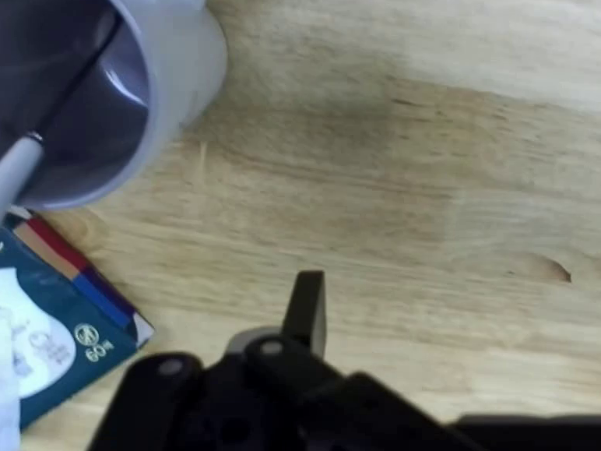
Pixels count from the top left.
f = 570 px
### Depth comparison between the dark green box at (68, 292) and the spoon at (15, 167): which is farther?
The dark green box

### What's the range from the camera to the surface at (167, 290)?
362 mm

### From the camera's point of view, which is nearer: the surface at (497, 67) or the surface at (74, 364)?
The surface at (497, 67)

### Find the depth of the surface at (1, 431).
379 mm

### How far does the camera sit from the surface at (448, 151)?
308 mm

### Could you estimate how far the surface at (357, 339) is from the camera?
360 mm

### Need depth of the surface at (80, 212) from the camera.
349 mm

